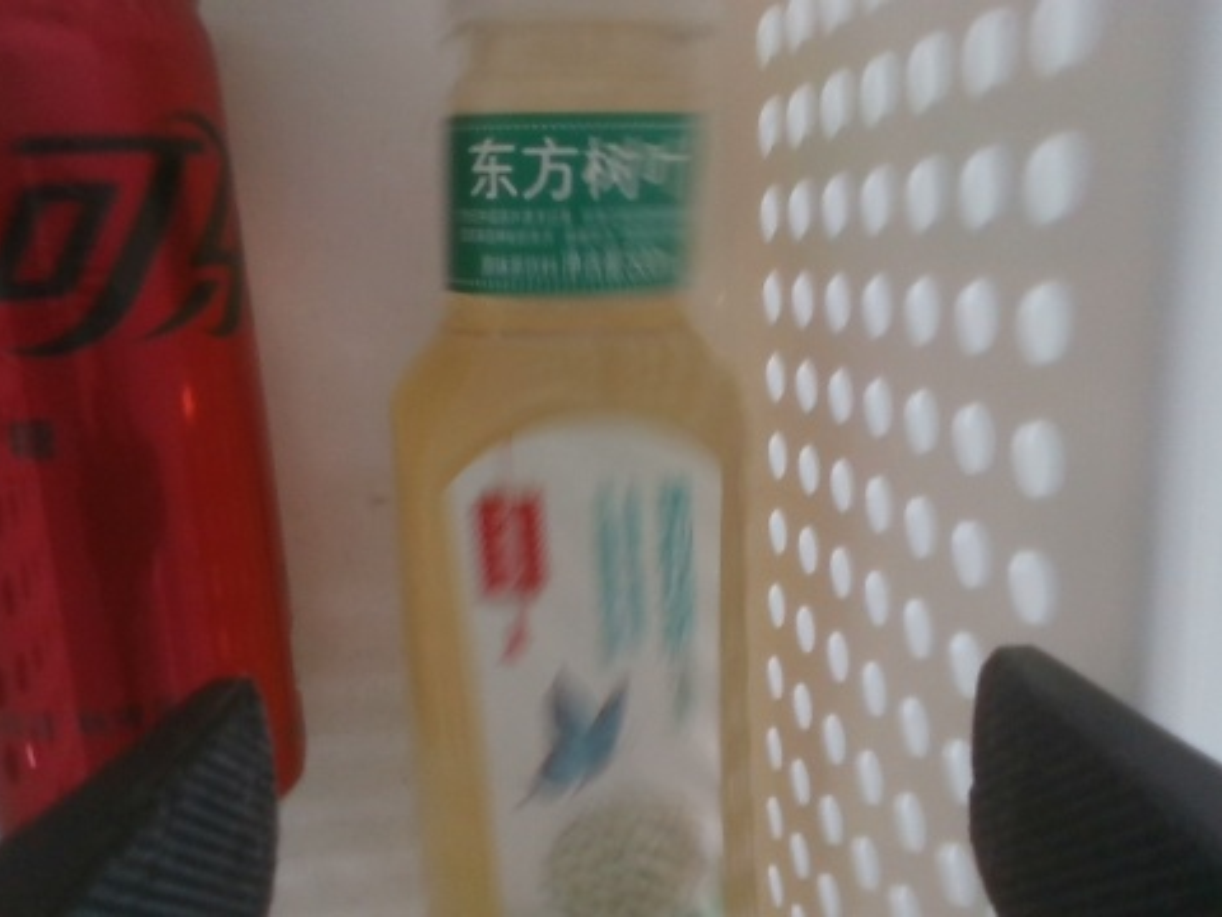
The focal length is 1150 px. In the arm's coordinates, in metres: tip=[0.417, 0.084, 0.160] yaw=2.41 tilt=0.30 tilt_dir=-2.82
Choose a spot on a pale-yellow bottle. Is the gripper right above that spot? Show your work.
Pale-yellow bottle: pixel (574, 510)
Spot straight below the gripper: (565, 628)
Gap right in the image ~ 0.001 m
Gap up in the image ~ 0.018 m
Image right, in the arm's axes = (cos(yaw), sin(yaw)) = (cos(2.41), sin(2.41)) = (-0.744, 0.668)
Image up, in the arm's axes = (-sin(yaw), cos(yaw)) = (-0.668, -0.744)
Move = gap right * image right + gap up * image up = 0.001 * (-0.744, 0.668) + 0.018 * (-0.668, -0.744) = (-0.013, -0.013) m
New position = tip + move = (0.417, 0.084) + (-0.013, -0.013) = (0.404, 0.071) m
Length of the move = sqrt((-0.013)**2 + (-0.013)**2) = 0.018 m
Lined up (within 0.02 m)? 0.018 < 0.02, so yes
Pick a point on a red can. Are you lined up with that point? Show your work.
Red can: pixel (59, 383)
Spot straight below the gripper: (565, 628)
Gap right in the image ~ -0.072 m
Gap up in the image ~ 0.040 m
Image right, in the arm's axes = (cos(yaw), sin(yaw)) = (cos(2.41), sin(2.41)) = (-0.744, 0.668)
Image up, in the arm's axes = (-sin(yaw), cos(yaw)) = (-0.668, -0.744)
Move = gap right * image right + gap up * image up = -0.072 * (-0.744, 0.668) + 0.040 * (-0.668, -0.744) = (0.027, -0.078) m
New position = tip + move = (0.417, 0.084) + (0.027, -0.078) = (0.444, 0.006) m
Length of the move = sqrt(0.027**2 + (-0.078)**2) = 0.083 m
Lined up (within 0.02 m)? 0.083 >= 0.02, so no
